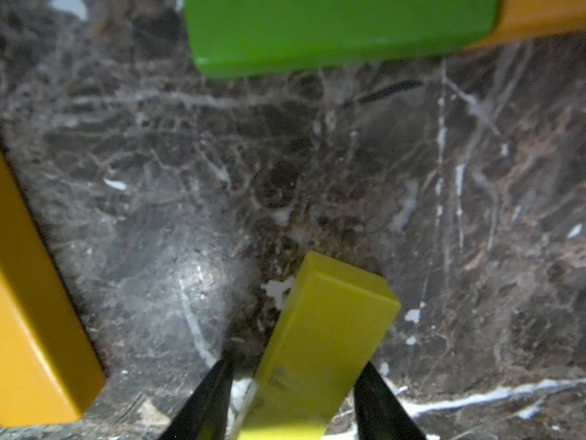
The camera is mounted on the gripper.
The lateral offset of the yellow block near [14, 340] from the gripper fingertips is 8.1 cm to the left.
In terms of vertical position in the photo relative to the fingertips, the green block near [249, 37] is further up.
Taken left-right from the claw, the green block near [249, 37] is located 0.9 cm to the left.
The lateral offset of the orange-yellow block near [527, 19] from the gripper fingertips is 4.6 cm to the right.
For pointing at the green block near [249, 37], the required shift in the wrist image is up.
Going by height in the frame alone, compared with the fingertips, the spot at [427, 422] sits lower.
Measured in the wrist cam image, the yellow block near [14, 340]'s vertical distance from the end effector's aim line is 2.8 cm up.
